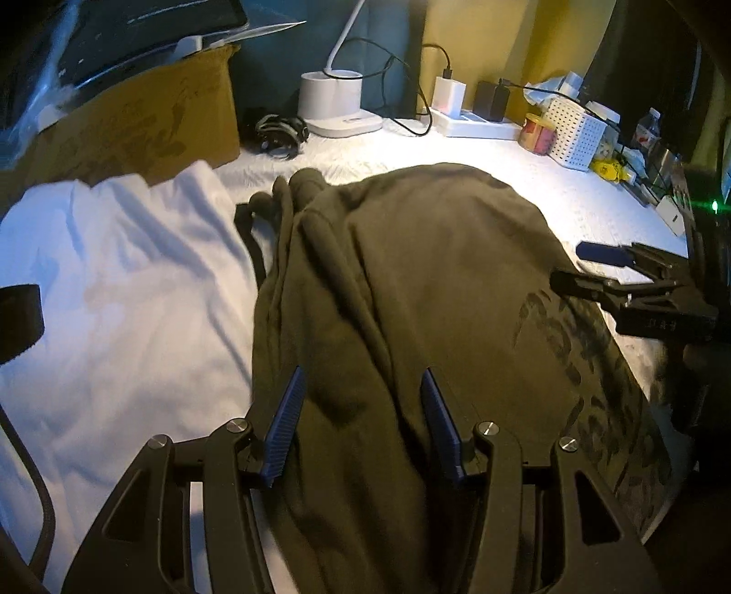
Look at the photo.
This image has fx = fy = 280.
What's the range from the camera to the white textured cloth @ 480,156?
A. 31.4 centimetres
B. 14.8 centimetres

A.

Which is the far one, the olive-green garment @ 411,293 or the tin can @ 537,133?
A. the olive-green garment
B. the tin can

B.

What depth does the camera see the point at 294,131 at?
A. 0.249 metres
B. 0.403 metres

A.

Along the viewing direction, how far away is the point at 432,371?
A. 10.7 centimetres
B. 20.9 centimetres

A.

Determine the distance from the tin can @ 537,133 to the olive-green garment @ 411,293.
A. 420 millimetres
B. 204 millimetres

A.

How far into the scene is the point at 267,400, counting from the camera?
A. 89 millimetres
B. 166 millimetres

A.

